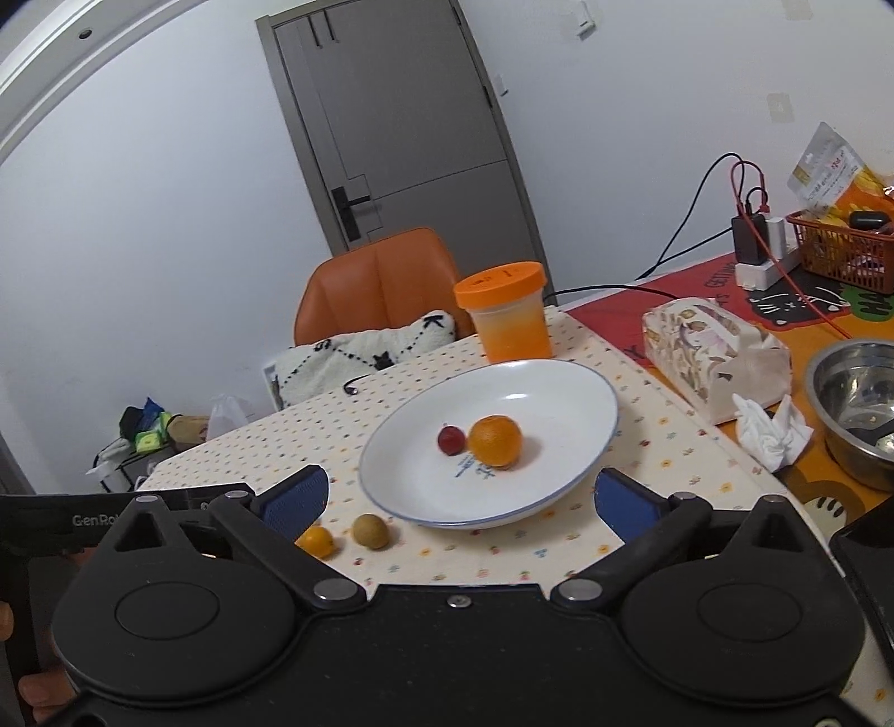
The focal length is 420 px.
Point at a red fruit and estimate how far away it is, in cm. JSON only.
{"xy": [451, 440], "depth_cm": 34.0}
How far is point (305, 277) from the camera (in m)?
1.63
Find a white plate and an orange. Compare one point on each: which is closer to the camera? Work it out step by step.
White plate: pixel (563, 407), depth: about 33.7 cm
Orange: pixel (495, 438), depth: about 29.7 cm
Comparison: 29.7 < 33.7
Closer to the camera: orange
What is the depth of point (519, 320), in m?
0.43
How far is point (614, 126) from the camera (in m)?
0.92
